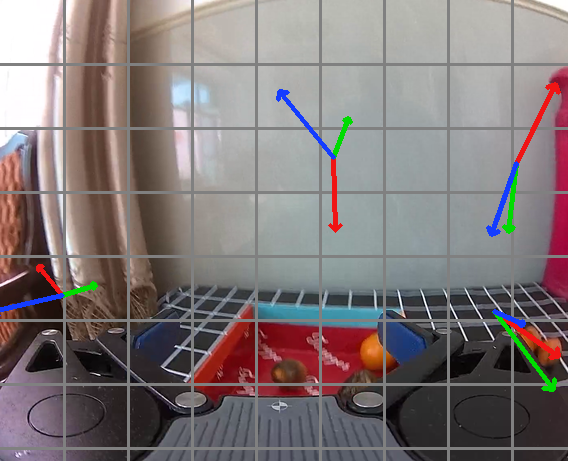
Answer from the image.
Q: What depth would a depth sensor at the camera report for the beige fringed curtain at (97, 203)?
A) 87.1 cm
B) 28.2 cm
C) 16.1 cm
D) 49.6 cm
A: D
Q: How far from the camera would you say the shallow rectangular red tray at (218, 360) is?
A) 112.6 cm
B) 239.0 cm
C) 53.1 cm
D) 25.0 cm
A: D
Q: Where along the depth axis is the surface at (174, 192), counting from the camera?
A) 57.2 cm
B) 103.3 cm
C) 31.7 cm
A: A
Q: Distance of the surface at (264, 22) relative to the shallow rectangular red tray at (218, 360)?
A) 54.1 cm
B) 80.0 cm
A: A
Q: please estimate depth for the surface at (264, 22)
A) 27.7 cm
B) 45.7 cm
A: B
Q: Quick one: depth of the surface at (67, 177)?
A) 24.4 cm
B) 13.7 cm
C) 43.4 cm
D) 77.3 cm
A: C
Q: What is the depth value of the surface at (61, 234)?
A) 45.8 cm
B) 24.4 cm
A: A
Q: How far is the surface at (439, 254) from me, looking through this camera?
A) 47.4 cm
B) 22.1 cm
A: A
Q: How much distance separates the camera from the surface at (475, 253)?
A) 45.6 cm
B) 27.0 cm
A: A
